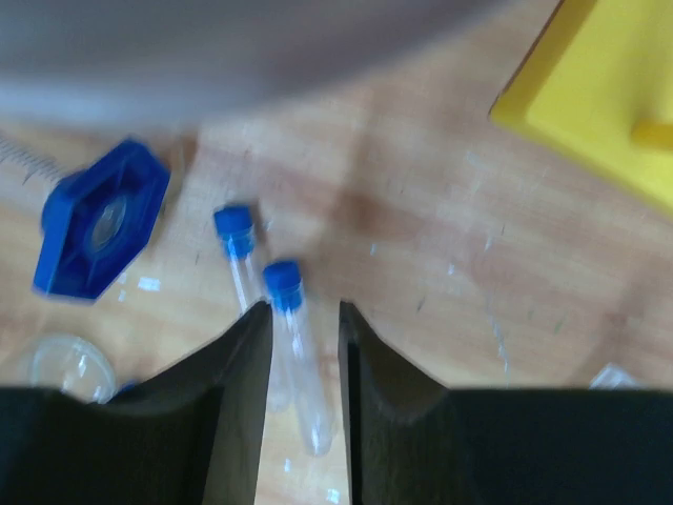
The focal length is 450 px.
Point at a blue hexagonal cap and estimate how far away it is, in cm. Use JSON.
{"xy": [103, 202], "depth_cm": 13.2}
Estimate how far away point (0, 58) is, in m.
0.153
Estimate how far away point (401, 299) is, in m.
0.170
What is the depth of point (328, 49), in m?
0.144
